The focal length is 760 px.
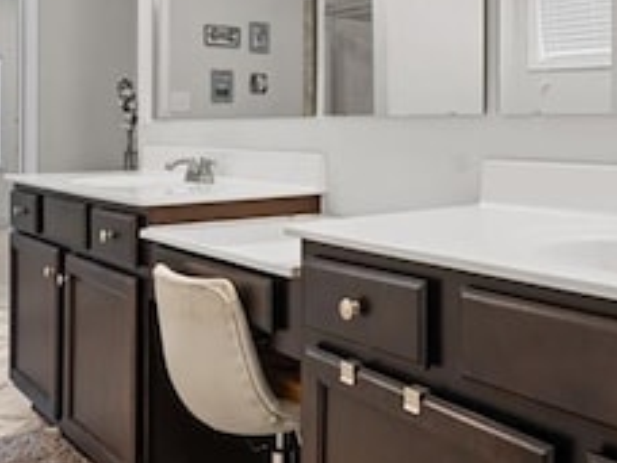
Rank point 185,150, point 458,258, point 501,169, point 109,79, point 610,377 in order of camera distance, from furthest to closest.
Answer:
1. point 109,79
2. point 185,150
3. point 501,169
4. point 458,258
5. point 610,377

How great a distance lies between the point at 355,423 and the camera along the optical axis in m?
1.40

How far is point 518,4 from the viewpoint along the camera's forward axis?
1739 millimetres

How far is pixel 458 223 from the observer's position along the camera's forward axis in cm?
152

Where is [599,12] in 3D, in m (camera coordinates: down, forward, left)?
(-0.48, 1.55, -0.64)

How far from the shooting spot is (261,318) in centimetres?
170

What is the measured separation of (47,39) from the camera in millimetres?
4965

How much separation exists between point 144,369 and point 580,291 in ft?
4.89

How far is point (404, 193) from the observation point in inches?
83.8

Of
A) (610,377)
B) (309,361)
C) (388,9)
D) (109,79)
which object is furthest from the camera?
(109,79)

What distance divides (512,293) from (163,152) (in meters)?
2.56

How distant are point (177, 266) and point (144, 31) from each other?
71.5 inches

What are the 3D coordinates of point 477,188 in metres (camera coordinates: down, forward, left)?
(-0.11, 1.88, -0.43)

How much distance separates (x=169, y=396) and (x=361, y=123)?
919 mm

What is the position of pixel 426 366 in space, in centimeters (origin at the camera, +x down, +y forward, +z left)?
(20, 123, -19)

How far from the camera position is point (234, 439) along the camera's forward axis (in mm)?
2342

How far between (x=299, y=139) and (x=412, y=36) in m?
0.64

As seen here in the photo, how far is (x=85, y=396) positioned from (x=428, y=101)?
1426 mm

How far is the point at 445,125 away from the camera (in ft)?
6.48

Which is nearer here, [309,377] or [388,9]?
[309,377]

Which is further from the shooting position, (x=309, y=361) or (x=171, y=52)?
(x=171, y=52)

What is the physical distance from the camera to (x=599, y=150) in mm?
1585

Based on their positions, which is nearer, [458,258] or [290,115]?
[458,258]
